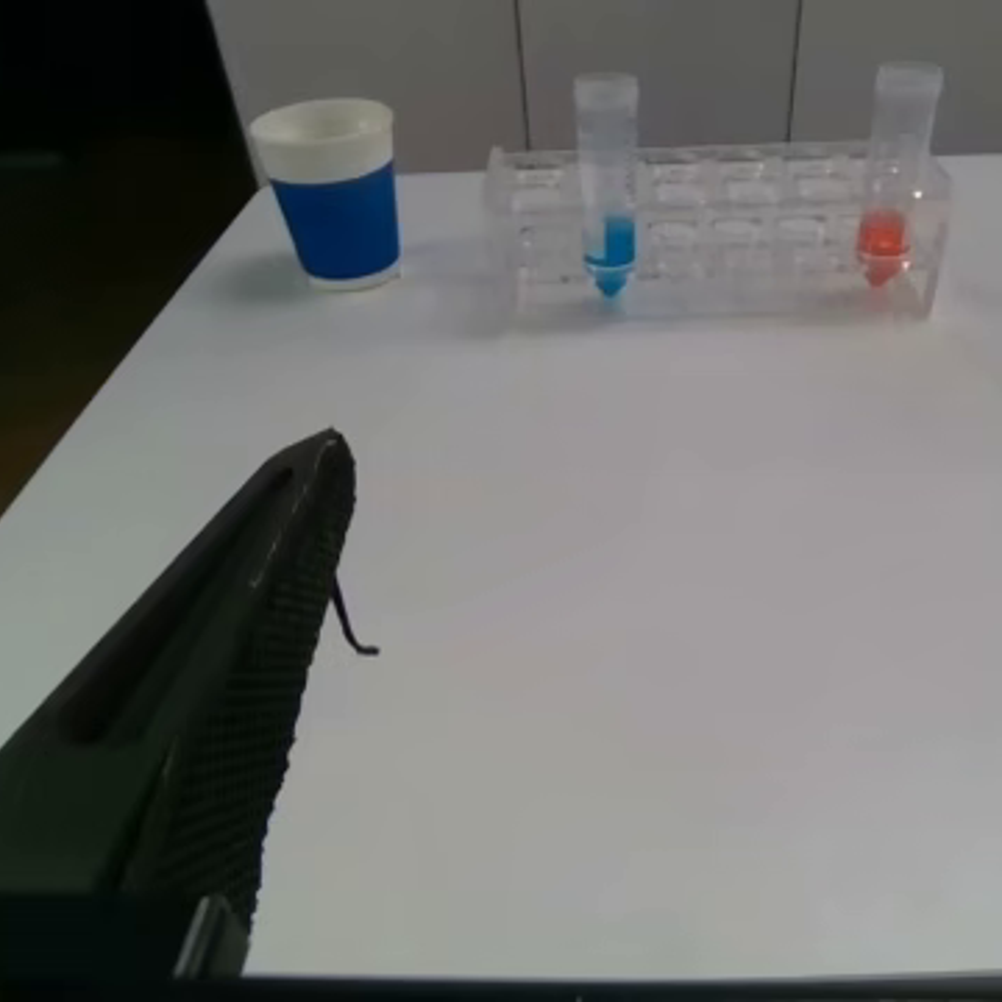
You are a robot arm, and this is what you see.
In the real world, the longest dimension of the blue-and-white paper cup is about 0.106 metres.
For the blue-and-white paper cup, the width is 0.063 metres.
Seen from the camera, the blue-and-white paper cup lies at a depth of 0.485 metres.
